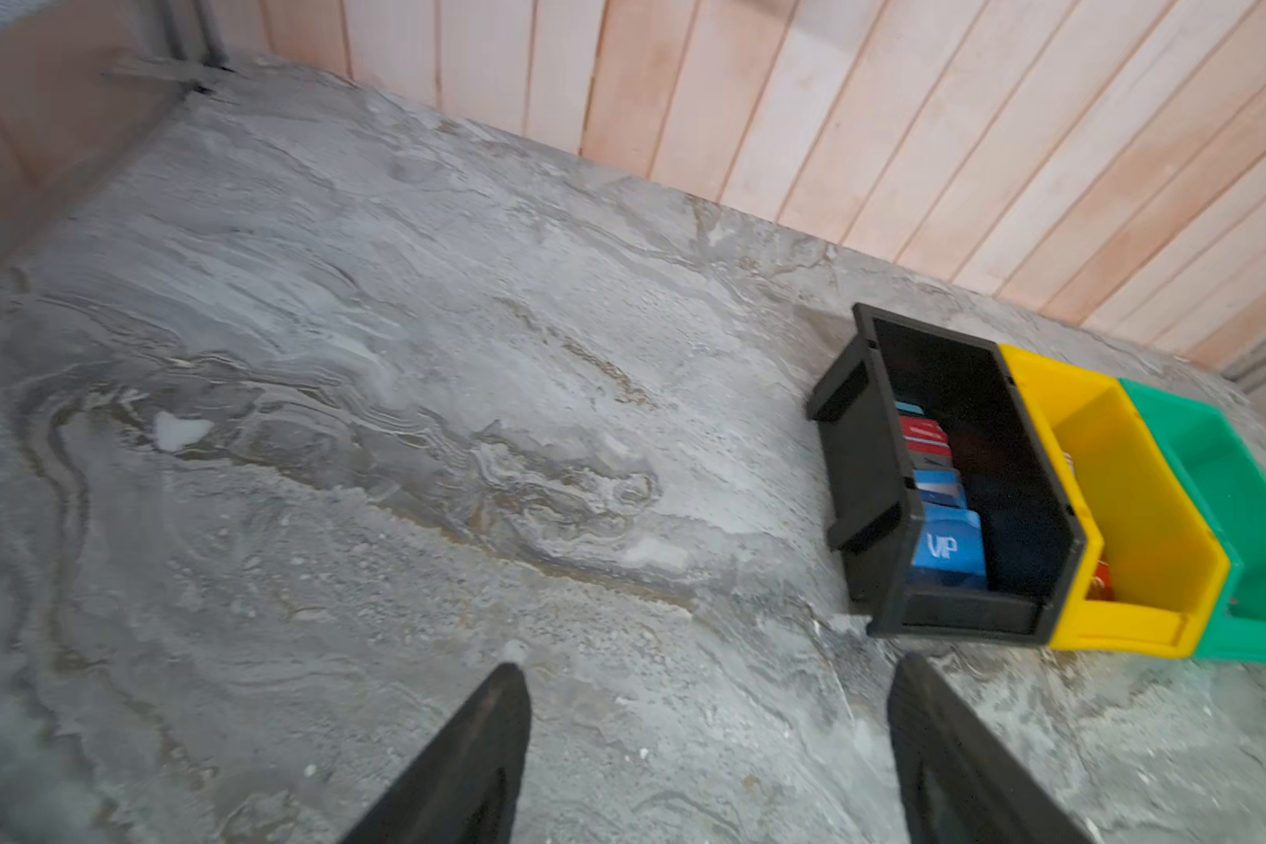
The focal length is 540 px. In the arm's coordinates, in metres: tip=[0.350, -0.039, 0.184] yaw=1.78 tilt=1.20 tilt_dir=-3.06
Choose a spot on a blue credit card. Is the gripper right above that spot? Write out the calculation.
Blue credit card: pixel (948, 550)
Spot straight below the gripper: (562, 802)
Error right in the picture ≈ 0.216 m
Error up in the picture ≈ 0.121 m
Picture right, in the arm's axes = (cos(yaw), sin(yaw)) = (cos(1.78), sin(1.78)) = (-0.208, 0.978)
Picture up, in the arm's axes = (-sin(yaw), cos(yaw)) = (-0.978, -0.208)
Move = error right × picture right + error up × picture up = 0.216 × (-0.208, 0.978) + 0.121 × (-0.978, -0.208) = (-0.163, 0.186) m
Goal = tip + move = (0.350, -0.039) + (-0.163, 0.186) = (0.187, 0.147) m
Length of the move = √((-0.163)² + 0.186²) = 0.247 m
Lined up (within 0.02 m)? 0.247 ≥ 0.02, so no
